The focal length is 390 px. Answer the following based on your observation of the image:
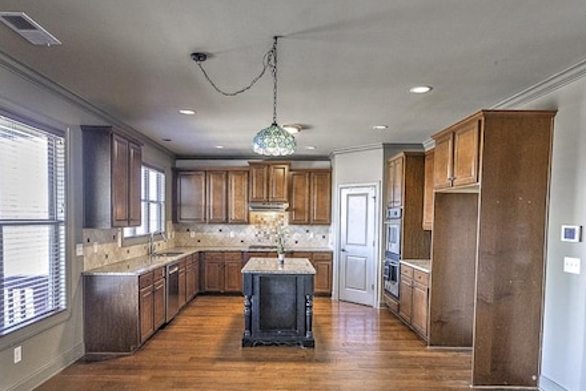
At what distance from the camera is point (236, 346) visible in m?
4.32

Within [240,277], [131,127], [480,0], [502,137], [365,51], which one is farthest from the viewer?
[240,277]

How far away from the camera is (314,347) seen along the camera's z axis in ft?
14.2

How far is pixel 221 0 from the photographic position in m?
2.23

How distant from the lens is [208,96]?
3923mm

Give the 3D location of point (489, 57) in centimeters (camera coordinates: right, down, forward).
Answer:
(147, -102, 310)

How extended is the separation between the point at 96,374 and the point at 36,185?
1847mm

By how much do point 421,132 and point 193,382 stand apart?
445cm

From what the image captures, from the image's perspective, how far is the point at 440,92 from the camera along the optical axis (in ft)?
12.9

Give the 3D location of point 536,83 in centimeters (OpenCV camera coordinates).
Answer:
(215, -98, 367)

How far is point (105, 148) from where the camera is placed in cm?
415

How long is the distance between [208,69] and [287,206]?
4503 mm

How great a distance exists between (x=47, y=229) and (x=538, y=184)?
4456mm

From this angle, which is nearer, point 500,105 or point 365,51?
point 365,51

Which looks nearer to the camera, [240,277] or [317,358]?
[317,358]

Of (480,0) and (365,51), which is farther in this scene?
(365,51)

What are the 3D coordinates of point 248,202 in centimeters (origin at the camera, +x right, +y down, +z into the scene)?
(-89, 17, 753)

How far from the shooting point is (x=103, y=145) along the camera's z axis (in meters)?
4.14

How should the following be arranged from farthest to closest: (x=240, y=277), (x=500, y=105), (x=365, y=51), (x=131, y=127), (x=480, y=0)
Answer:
(x=240, y=277) → (x=131, y=127) → (x=500, y=105) → (x=365, y=51) → (x=480, y=0)

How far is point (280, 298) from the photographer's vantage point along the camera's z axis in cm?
454

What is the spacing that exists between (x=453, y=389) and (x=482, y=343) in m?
0.48

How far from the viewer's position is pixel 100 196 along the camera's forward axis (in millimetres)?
4102

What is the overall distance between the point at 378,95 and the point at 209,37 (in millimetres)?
1919
